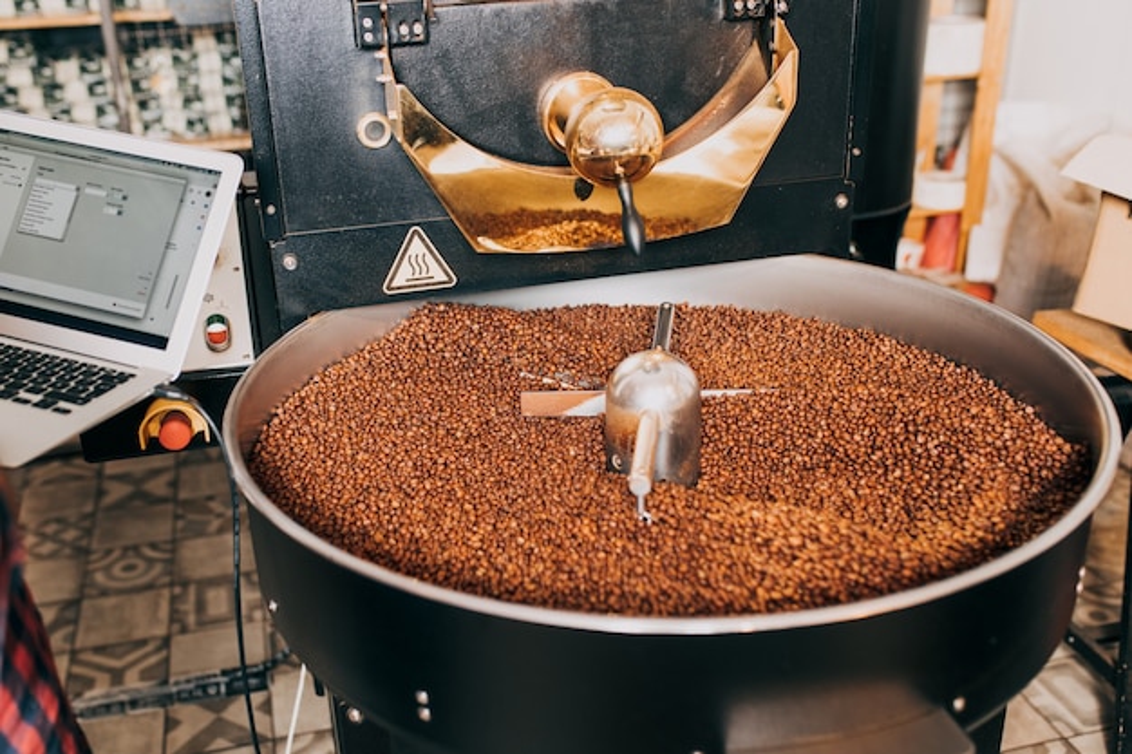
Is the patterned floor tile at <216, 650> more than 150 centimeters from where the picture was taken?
yes
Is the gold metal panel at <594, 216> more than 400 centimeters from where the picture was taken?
no
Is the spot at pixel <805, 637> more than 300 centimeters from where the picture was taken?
no
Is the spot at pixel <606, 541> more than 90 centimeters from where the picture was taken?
yes
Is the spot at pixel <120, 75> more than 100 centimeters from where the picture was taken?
yes
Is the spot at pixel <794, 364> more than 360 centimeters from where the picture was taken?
no
